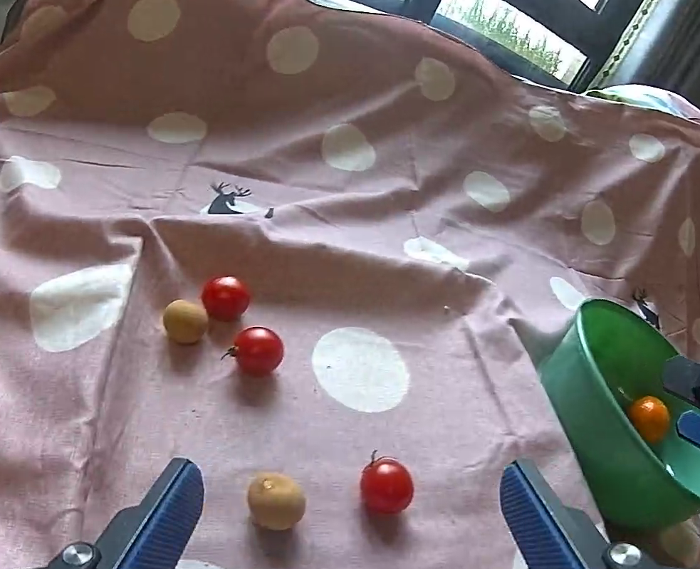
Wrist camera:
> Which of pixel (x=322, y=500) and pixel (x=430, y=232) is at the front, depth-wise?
pixel (x=322, y=500)
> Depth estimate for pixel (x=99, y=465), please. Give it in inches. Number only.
6
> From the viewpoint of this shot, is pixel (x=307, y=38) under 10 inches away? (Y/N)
N.
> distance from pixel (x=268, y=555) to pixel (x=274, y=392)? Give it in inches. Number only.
4
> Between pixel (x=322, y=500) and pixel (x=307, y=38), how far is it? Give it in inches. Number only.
21
